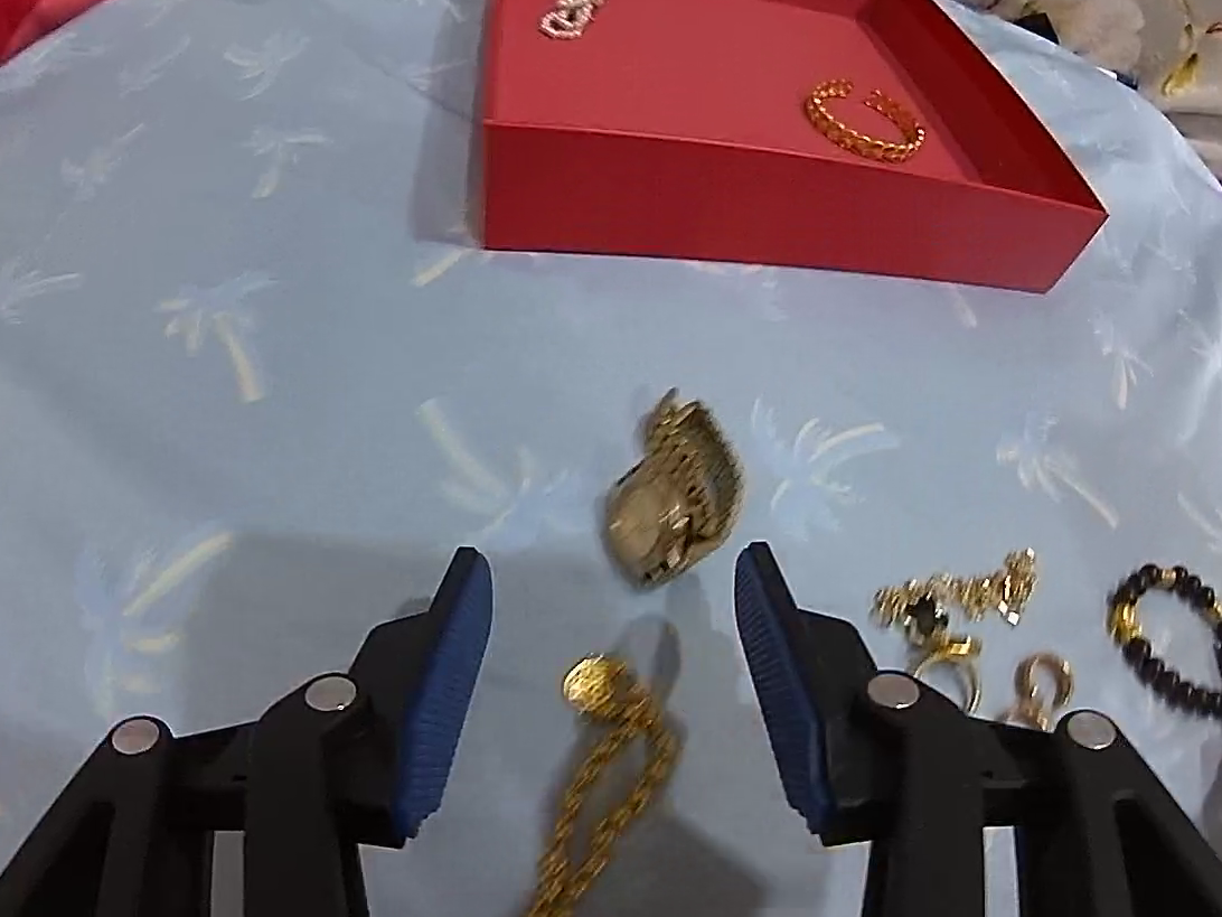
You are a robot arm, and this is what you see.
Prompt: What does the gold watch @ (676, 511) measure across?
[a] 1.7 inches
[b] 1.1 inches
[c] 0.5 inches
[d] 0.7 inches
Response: [b] 1.1 inches

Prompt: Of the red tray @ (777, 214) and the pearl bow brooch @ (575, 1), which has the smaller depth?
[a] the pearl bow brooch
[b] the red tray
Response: [b] the red tray

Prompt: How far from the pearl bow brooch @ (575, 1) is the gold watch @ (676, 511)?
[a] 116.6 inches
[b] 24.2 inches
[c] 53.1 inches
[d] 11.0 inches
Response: [d] 11.0 inches

